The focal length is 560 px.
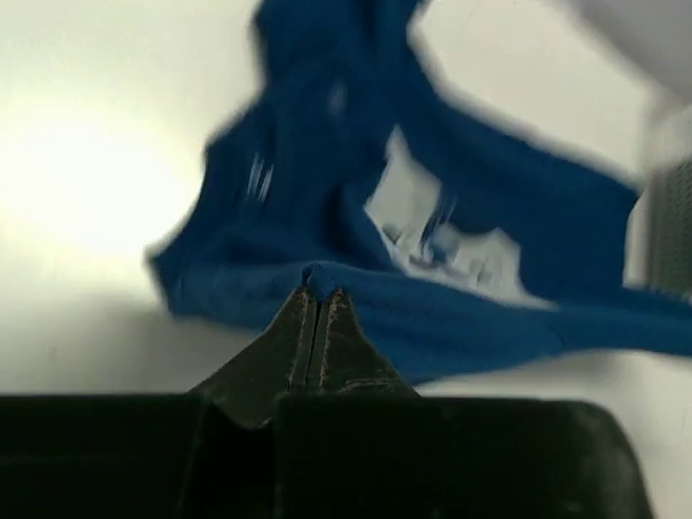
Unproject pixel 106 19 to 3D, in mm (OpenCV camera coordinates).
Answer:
(-161, -161, 366)

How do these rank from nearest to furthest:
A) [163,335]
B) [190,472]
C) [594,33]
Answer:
1. [190,472]
2. [163,335]
3. [594,33]

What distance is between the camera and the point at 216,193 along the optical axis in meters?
0.403

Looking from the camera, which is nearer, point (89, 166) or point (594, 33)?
point (89, 166)

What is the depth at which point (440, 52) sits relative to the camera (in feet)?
1.765

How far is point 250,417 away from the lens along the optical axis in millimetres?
69

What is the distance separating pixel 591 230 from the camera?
2.155 feet

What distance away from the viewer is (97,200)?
14.22 inches

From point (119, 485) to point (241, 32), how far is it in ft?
1.430

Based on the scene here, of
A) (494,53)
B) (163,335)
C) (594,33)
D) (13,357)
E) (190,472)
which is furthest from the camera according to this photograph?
(594,33)

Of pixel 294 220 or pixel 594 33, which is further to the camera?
pixel 594 33

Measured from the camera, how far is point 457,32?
0.553 m

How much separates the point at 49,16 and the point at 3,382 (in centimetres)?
22.9

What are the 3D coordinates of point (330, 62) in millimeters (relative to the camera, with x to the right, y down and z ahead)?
(-13, -163, 455)

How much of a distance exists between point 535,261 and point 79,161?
17.89 inches

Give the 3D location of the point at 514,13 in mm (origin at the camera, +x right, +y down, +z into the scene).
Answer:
(185, -271, 605)

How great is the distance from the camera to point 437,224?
52.5 cm

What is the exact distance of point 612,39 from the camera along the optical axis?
0.737 metres

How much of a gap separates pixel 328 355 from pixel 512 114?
55.7cm

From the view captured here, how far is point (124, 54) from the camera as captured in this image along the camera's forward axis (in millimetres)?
372

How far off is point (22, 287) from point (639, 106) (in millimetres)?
752

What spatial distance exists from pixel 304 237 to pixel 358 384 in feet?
1.146

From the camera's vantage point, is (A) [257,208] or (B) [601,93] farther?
(B) [601,93]
